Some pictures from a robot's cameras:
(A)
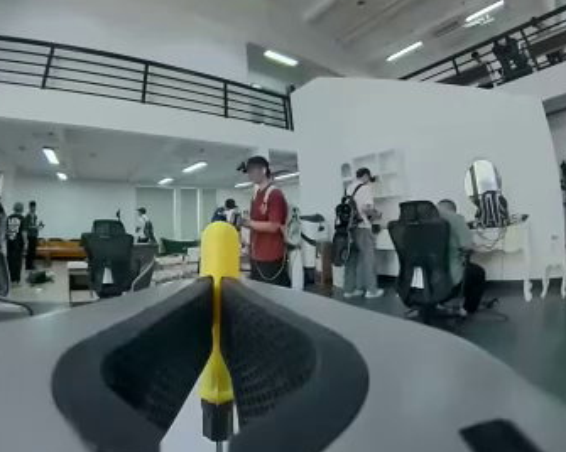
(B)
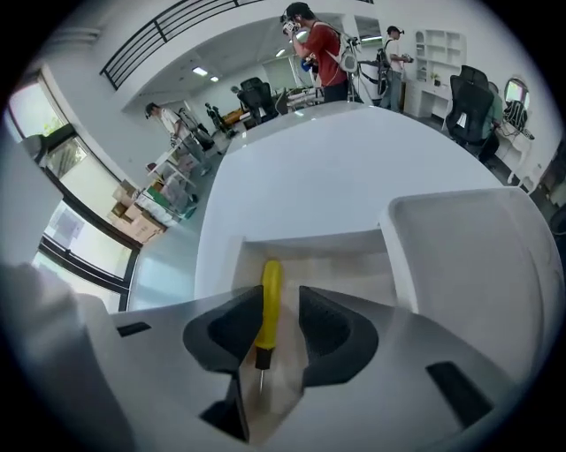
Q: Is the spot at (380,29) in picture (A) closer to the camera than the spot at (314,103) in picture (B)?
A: Nope.
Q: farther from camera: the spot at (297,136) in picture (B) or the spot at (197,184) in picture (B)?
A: spot at (197,184) in picture (B)
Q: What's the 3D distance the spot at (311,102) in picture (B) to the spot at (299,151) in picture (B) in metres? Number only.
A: 2.47
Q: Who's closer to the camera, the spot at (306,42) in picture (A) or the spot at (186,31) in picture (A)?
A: spot at (186,31) in picture (A)
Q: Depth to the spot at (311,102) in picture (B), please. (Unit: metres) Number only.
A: 1.82
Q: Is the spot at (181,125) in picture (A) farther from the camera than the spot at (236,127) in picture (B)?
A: Nope.
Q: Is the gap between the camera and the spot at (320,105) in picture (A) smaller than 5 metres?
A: Yep.
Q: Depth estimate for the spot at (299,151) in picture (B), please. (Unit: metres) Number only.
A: 0.31
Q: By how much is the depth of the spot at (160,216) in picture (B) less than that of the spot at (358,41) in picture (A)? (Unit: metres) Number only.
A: 4.32
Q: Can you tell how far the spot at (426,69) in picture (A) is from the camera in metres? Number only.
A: 4.05
